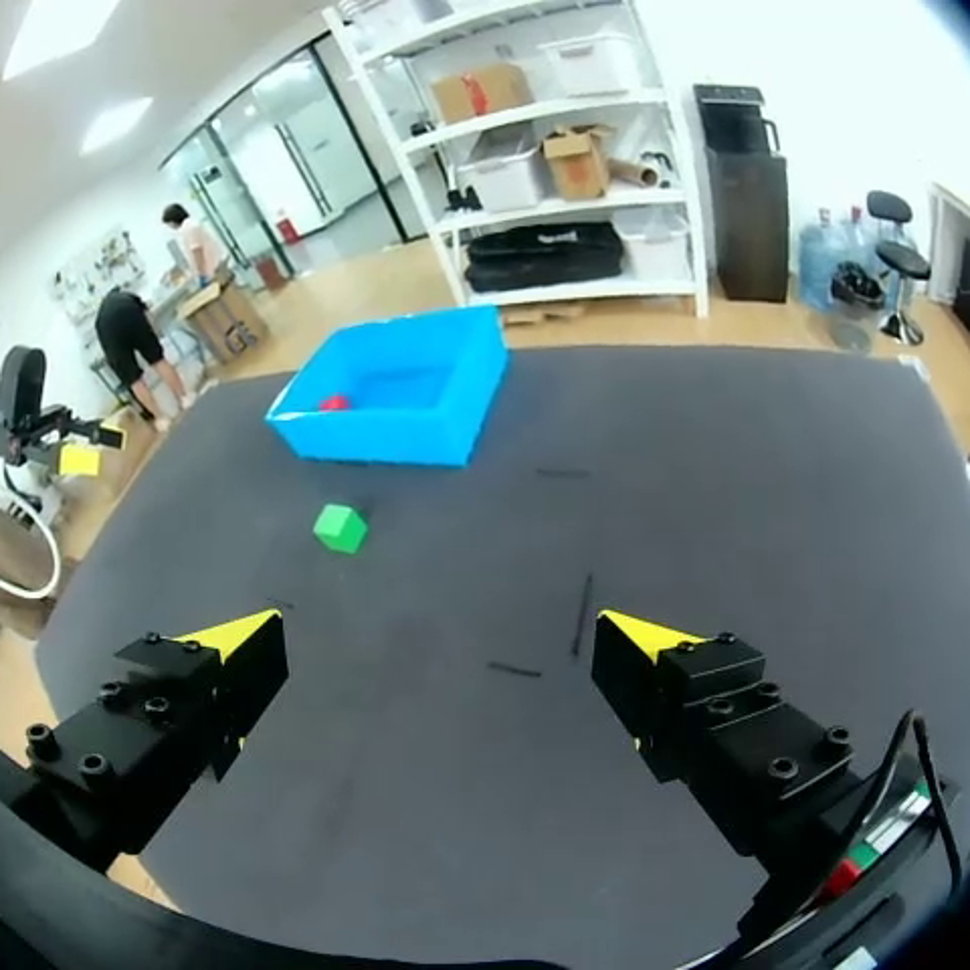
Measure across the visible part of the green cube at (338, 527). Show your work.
Real span ≈ 4.9 cm
Edges: (314, 522), (367, 535)
Span in pixels = sqrt((367 - 314)^2 + (535 - 522)^2) = 55 px
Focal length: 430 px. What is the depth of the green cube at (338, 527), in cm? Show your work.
Depth = focal length * real span / span in pixels = 430 * 4.9 / 55 = 38.3 cm
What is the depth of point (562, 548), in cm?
30.2
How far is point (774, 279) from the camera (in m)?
1.336
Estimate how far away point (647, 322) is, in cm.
160.0
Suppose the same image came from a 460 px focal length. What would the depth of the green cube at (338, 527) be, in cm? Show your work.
Depth = focal length * real span / span in pixels = 460 * 4.9 / 55 = 41.0 cm
